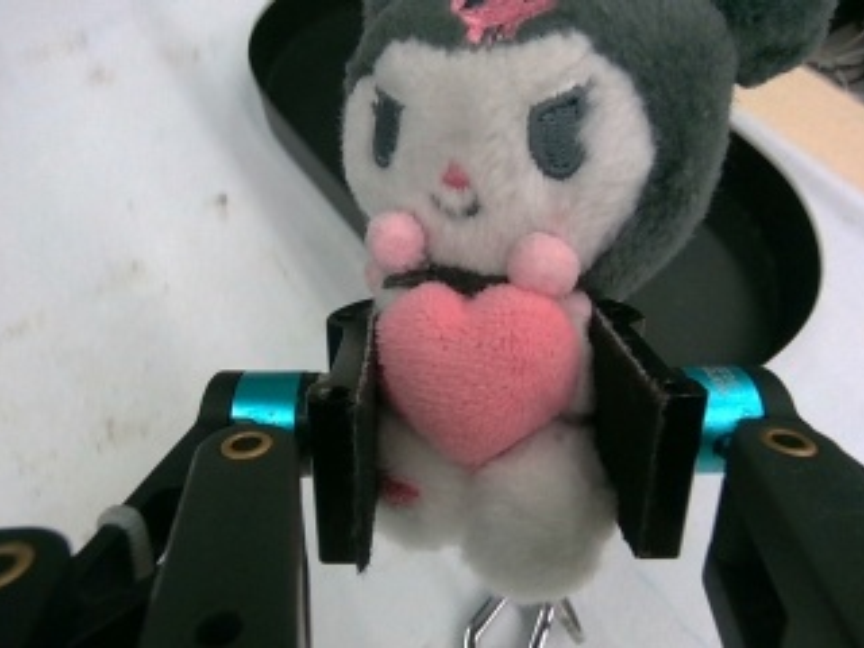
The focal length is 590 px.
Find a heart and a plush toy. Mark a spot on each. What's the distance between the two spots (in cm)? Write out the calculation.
Heart: pixel (479, 355), depth ~ 8.4 cm
Plush toy: pixel (535, 114), depth ~ 8.3 cm
Offset across the image ~ 3.5 cm
Depth offset = 8.4 - 8.3 = 0.1 cm
Distance = sqrt(offset across the image**2 + depth offset**2) = sqrt(3.5**2 + 0.1**2) = 3.5 cm
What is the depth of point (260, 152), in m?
0.293
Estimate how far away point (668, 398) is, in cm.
7.2
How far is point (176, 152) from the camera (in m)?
0.294
